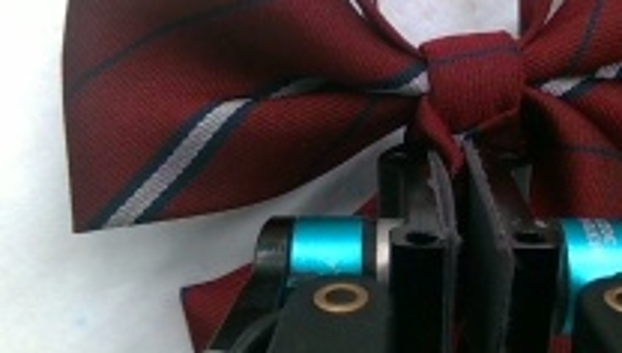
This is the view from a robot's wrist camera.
### Relative to the spot at (x=210, y=67), how far back does the spot at (x=533, y=7) sit in mm? Reply in plain English.
The depth of the spot at (x=533, y=7) minus the depth of the spot at (x=210, y=67) comes out to 28 millimetres.

### Relative to the spot at (x=291, y=10), how far back does the spot at (x=536, y=28) sit in mm? Reply in plain English.
The depth of the spot at (x=536, y=28) minus the depth of the spot at (x=291, y=10) comes out to 32 millimetres.

### Relative to the camera, is the spot at (x=336, y=204) nearer than the spot at (x=533, y=258)?
no

### From the camera, how far is the spot at (x=402, y=109) in mm? Reply in plain English.
Measured from the camera, the spot at (x=402, y=109) is 93 millimetres away.

### I'd like to know the distance between the spot at (x=210, y=67) and the spot at (x=402, y=109). In mm, please. Reply in plain English.
Between the spot at (x=210, y=67) and the spot at (x=402, y=109), the distance is 28 millimetres.

### Distance of the spot at (x=291, y=10) relative to the spot at (x=533, y=258) in mm? Reply in plain English.
The Euclidean distance from the spot at (x=533, y=258) to the spot at (x=291, y=10) measures 45 millimetres.

